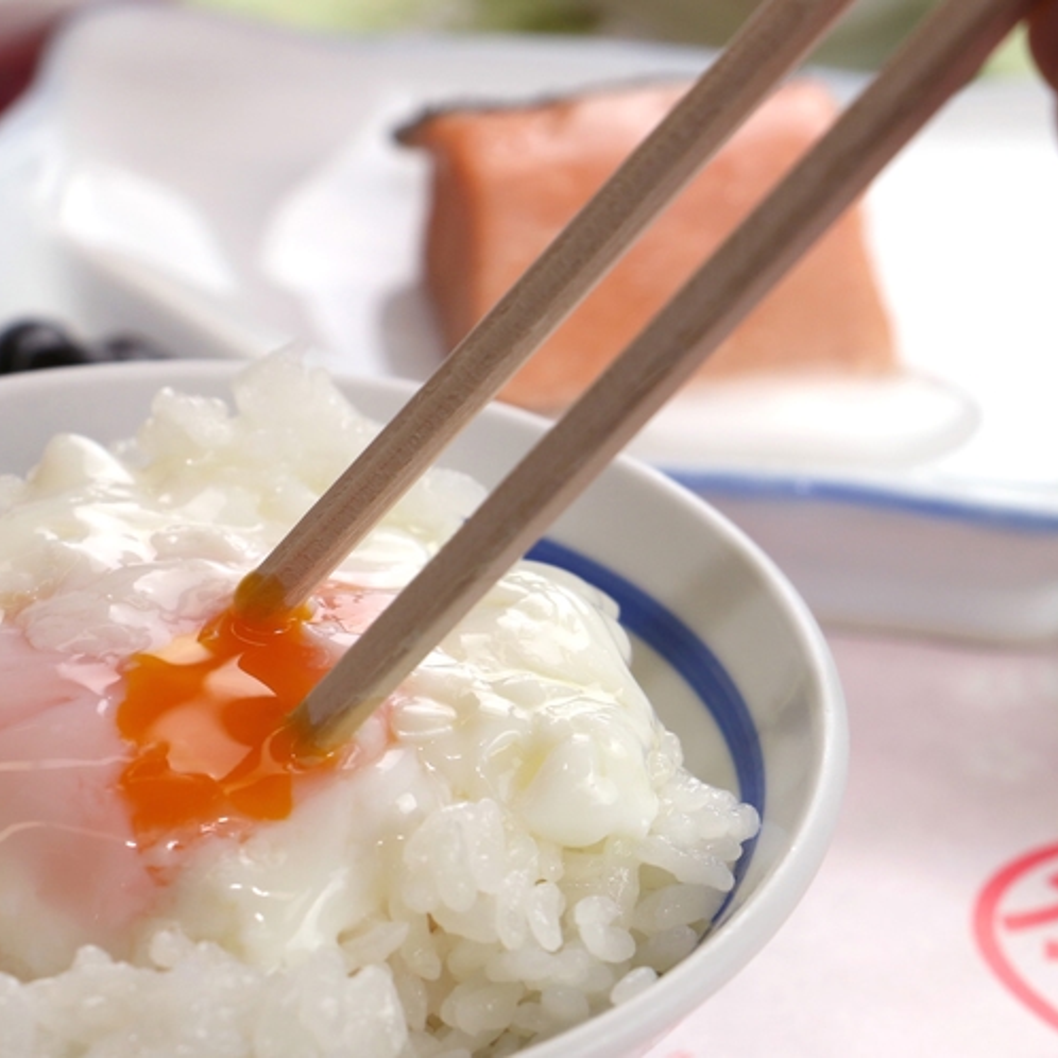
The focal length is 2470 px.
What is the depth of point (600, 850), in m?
0.219
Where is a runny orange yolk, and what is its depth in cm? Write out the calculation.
Location: (217, 727)
Endpoints: (145, 846), (298, 610)
Size in the image = sqrt((298 - 145)^2 + (846 - 610)^2) = 281 px
Physical size: about 2.5 cm
Distance = focal length * physical size / size in the image = 2470 * 2.5 / 281 = 22.0 cm
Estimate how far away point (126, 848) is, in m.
0.210
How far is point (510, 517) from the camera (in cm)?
19.9
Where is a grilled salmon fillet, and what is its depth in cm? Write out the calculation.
Location: (561, 175)
Endpoints: (400, 141), (880, 294)
Size in the image = sqrt((880 - 400)^2 + (294 - 141)^2) = 504 px
Physical size: about 8.5 cm
Distance = focal length * physical size / size in the image = 2470 * 8.5 / 504 = 41.7 cm
